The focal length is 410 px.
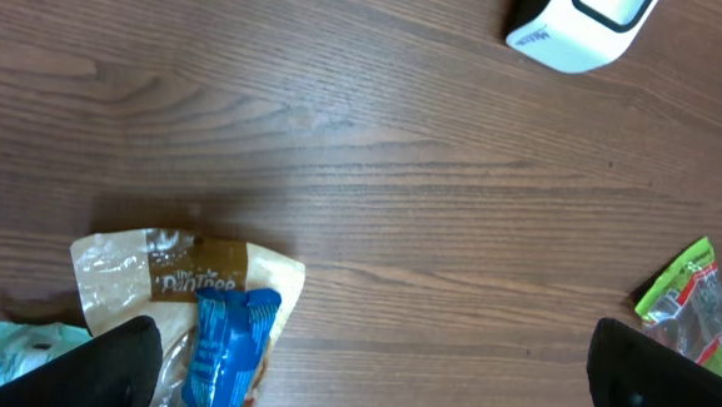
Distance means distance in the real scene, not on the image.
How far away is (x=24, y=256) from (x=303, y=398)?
245 mm

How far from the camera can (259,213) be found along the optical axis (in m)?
0.327

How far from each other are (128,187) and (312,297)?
0.549 ft

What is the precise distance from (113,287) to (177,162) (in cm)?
10.3

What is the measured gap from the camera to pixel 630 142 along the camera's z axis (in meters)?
0.429

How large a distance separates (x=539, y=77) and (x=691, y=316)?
0.360 meters

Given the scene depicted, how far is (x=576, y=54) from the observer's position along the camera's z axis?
0.341m

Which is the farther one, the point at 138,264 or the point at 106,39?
the point at 138,264

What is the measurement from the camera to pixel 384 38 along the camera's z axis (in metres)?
0.331

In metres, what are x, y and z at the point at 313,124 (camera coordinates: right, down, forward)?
(-0.038, -0.063, 0.327)

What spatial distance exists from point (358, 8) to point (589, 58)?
7.97 inches

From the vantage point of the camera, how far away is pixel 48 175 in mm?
281

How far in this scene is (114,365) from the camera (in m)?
0.077

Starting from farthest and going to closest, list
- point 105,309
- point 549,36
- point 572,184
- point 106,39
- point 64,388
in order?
point 572,184 > point 549,36 > point 105,309 > point 106,39 > point 64,388

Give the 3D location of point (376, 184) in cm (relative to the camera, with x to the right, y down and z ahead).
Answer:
(1.3, -1.6, 35.2)

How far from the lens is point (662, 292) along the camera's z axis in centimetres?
46.8

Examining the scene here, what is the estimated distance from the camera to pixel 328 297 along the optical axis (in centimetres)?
35.8

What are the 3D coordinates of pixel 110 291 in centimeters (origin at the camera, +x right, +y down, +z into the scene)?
(-18.3, 6.4, 30.0)

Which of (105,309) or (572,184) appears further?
(572,184)

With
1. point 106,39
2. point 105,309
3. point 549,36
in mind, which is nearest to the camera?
point 106,39

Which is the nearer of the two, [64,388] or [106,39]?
[64,388]

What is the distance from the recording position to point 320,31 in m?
0.315
